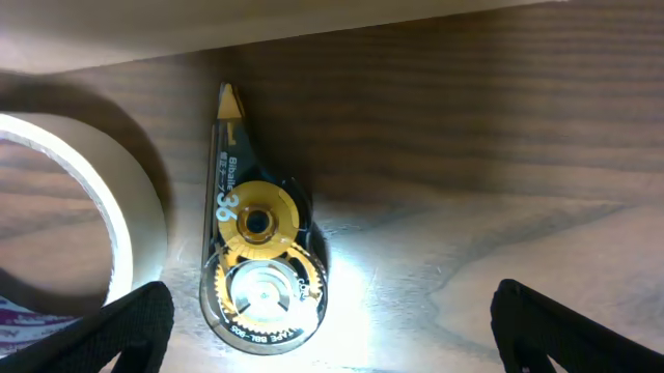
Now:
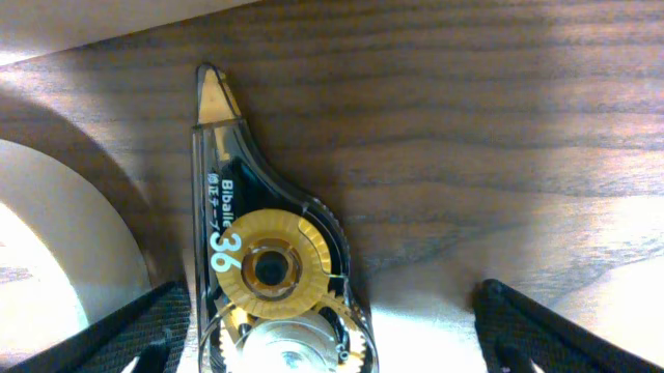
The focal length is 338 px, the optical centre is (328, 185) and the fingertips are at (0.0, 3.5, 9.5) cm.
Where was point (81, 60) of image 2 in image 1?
[137, 70]
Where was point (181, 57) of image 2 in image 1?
[207, 73]
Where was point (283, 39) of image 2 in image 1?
[282, 68]
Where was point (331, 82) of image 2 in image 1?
[313, 98]
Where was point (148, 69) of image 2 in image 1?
[184, 80]
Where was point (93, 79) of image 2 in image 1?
[143, 83]
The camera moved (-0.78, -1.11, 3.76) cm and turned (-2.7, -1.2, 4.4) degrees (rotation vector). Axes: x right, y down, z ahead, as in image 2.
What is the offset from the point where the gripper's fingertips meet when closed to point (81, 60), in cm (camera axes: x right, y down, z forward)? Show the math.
Same point in image 1: (137, 70)
Lens distortion: small
Corrected for the turn = (137, 70) rotated by (2.7, 1.2, -4.4) degrees = (134, 68)
Shift in x = 134 - 81 = 53 px
Pixels from centre = 134 - 328 = -194 px
Depth = (focal length * move right - pixels from centre * move ahead) / shift = (338 * (-0.78) - (-194) * 3.76) / 53 = (-263.64 - (-729.44)) / 53 = 465.8 / 53 = 8.8 cm
Right of the camera = (x - centre x) * depth / focal length = (81 - 328) * 8.8 / 338 = -6.4 cm
Down from the camera = (y - centre y) * depth / focal length = (60 - 185) * 8.8 / 338 = -3.3 cm
From the fingertips = (right, down, depth) - fingertips = (-6.4, -3.3, 8.8) - (0.0, 3.5, 9.5) = (-6.4, -6.8, -0.7) cm
If I closed now, would that point be between the fingertips? no
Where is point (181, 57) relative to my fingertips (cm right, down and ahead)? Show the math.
Same point in image 1: (207, 73)
Lens distortion: small
Corrected for the turn = (207, 73) rotated by (2.7, 1.2, -4.4) degrees = (204, 65)
Shift in x = 204 - 181 = 23 px
Pixels from centre = 204 - 328 = -124 px
Depth = (focal length * move right - pixels from centre * move ahead) / shift = (338 * (-0.78) - (-124) * 3.76) / 23 = (-263.64 - (-466.24)) / 23 = 202.6 / 23 = 8.8 cm
Right of the camera = (x - centre x) * depth / focal length = (181 - 328) * 8.8 / 338 = -3.8 cm
Down from the camera = (y - centre y) * depth / focal length = (57 - 185) * 8.8 / 338 = -3.3 cm
From the fingertips = (right, down, depth) - fingertips = (-3.8, -3.3, 8.8) - (0.0, 3.5, 9.5) = (-3.8, -6.8, -0.7) cm
If I closed now, would that point be between the fingertips? no
